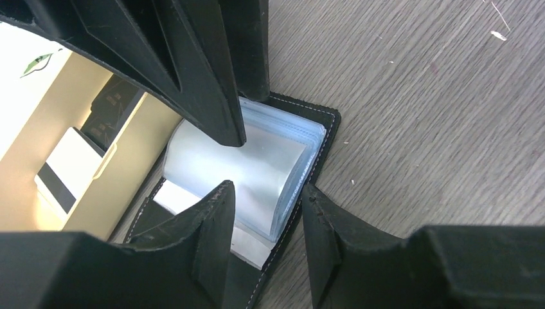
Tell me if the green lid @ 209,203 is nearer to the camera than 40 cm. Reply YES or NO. Green lid not visible.
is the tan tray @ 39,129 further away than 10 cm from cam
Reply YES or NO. YES.
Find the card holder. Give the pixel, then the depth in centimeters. 328,132, 16 cm
